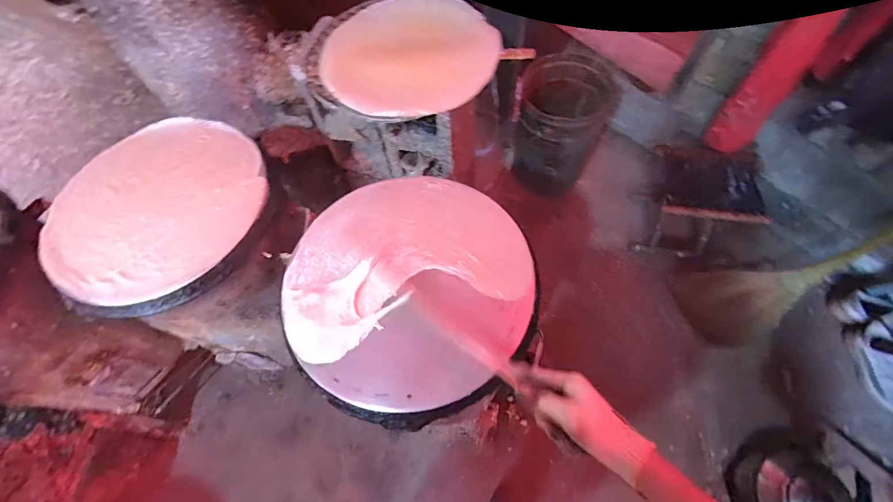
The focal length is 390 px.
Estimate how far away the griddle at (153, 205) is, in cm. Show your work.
Opposite edges: (41, 229), (262, 228)
Real size ≈ 38.8 cm
Apparent size = √((262 - 41)² + (229 - 228)²) = 221 px
Distance = focal length · real size / apparent size = 390 · 38.8 / 221 = 68.5 cm
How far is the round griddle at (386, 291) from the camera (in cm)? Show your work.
Opposite edges: (280, 302), (536, 302)
Real size ≈ 38.2 cm
Apparent size = 536 - 280 = 256 px
Distance = focal length · real size / apparent size = 390 · 38.2 / 256 = 58.2 cm
